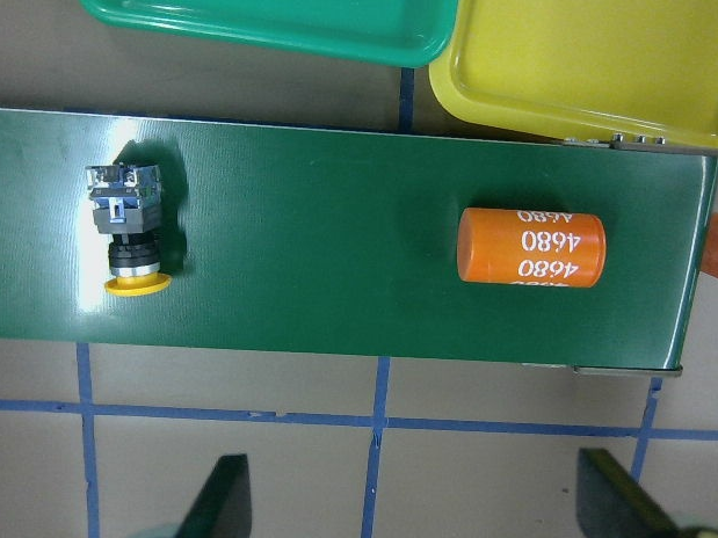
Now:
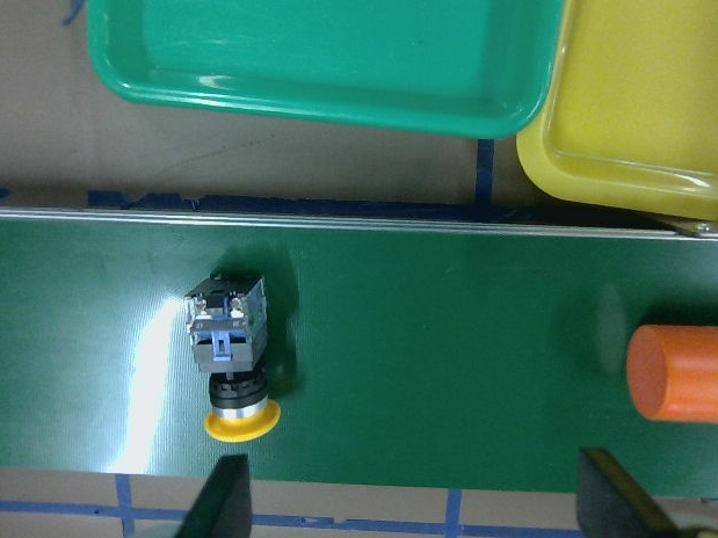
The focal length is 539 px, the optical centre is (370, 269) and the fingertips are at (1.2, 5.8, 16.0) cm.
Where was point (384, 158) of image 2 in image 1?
[322, 87]
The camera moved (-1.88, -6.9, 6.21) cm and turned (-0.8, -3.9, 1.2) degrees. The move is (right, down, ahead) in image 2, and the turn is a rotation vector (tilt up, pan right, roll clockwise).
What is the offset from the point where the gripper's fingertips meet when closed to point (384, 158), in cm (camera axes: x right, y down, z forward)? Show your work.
In image 1: (322, 87)
Lens distortion: small
Without the rotation = (322, 87) rotated by (0.8, 3.9, -1.2) degrees = (355, 80)
Disparity in y = 80 - 158 = -78 px
Pixels from centre = 80 - 269 = -189 px
Depth = (focal length * move down - pixels from centre * move ahead) / disparity = (539 * (-6.9) - (-189) * 6.21) / (-78) = (-3719.1 - (-1173.69)) / (-78) = -2545.41 / (-78) = 32.6 cm
Right of the camera = (x - centre x) * depth / focal length = (384 - 370) * 32.6 / 539 = 0.8 cm
Down from the camera = (y - centre y) * depth / focal length = (158 - 269) * 32.6 / 539 = -6.7 cm
Offset = (right, down, depth) - fingertips = (0.8, -6.7, 32.6) - (1.2, 5.8, 16.0) = (-0.4, -12.5, 16.6) cm
Between the fingers? no
